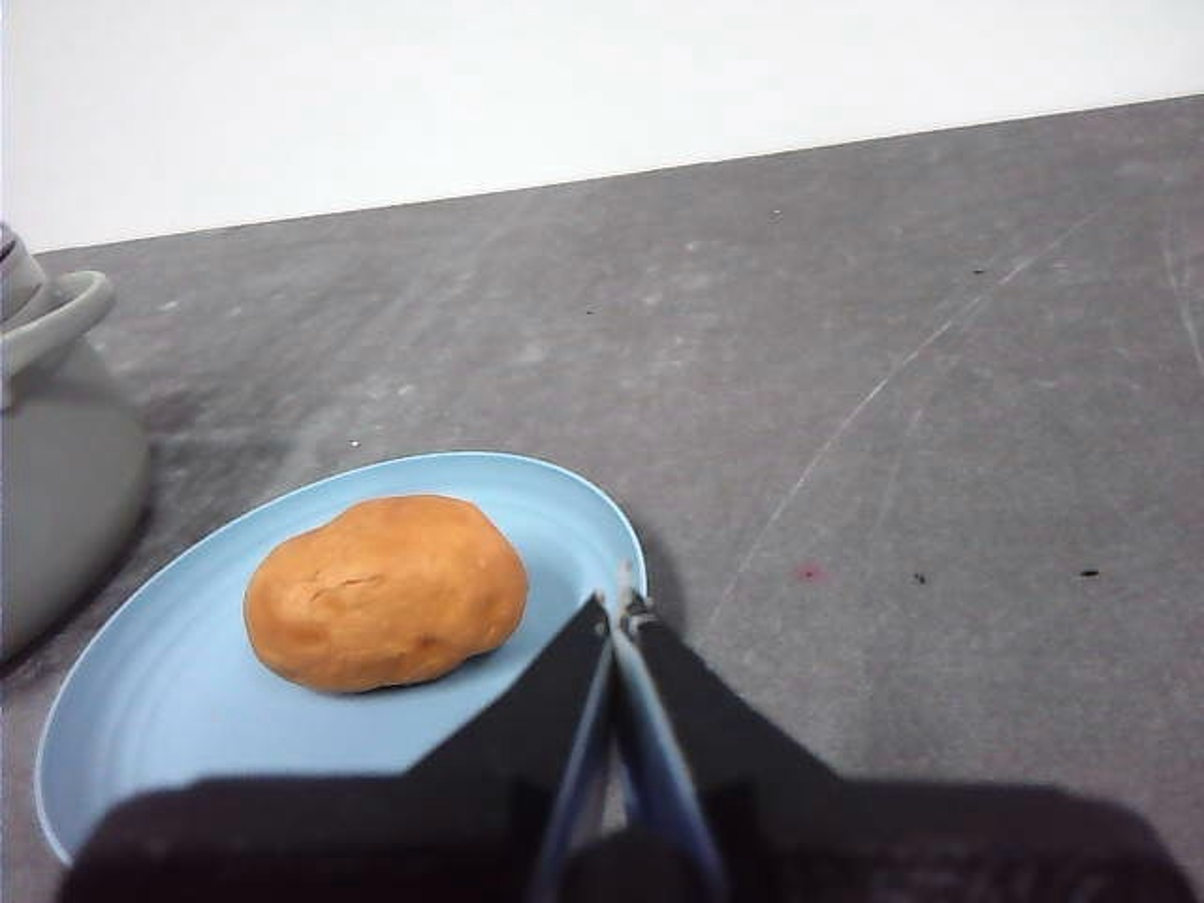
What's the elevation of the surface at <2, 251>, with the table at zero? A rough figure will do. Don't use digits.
five inches
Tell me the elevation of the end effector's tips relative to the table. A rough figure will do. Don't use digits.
five inches
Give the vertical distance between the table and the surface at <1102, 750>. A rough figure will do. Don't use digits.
zero inches
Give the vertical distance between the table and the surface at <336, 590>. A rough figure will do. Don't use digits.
two inches
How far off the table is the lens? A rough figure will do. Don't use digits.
eight inches
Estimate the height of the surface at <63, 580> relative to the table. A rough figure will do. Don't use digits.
one inch
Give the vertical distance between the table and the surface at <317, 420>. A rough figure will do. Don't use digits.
zero inches
